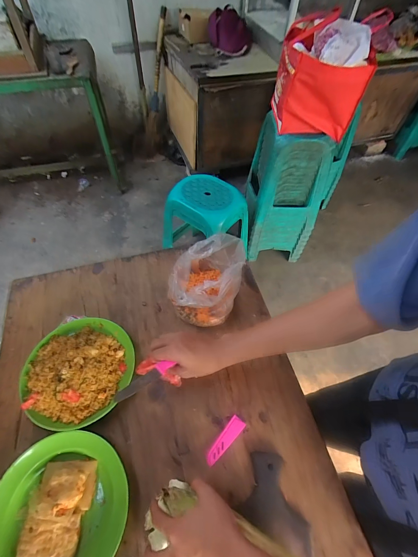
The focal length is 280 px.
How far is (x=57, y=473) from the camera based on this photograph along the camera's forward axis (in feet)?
1.521

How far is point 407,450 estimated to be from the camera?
0.346 meters

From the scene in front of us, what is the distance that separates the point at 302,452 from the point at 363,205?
2.582m

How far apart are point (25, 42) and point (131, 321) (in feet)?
7.772

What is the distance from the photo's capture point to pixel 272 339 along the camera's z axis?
0.419m

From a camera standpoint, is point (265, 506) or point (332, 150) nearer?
point (265, 506)

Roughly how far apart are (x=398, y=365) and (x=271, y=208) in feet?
4.075

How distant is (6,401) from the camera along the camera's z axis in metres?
0.573

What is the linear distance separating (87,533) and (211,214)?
123.2 centimetres

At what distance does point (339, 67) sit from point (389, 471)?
52.57 inches

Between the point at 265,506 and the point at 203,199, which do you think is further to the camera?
the point at 203,199

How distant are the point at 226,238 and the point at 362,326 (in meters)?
0.311

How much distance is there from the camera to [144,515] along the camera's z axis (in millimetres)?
444

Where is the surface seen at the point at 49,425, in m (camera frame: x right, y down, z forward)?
(-0.290, 0.268, 0.503)

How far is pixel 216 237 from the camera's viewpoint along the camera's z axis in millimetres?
589

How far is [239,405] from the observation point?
0.536 metres

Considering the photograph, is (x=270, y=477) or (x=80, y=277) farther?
(x=80, y=277)

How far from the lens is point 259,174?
1803mm

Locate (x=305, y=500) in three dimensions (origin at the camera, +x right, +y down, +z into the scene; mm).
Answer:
(154, 356, 441)

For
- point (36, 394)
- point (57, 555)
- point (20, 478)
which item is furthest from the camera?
point (36, 394)

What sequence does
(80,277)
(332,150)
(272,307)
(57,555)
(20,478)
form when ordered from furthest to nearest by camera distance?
(272,307), (332,150), (80,277), (20,478), (57,555)

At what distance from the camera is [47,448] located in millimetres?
478

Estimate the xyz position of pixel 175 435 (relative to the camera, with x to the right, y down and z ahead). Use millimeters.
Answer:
(-63, 292, 511)
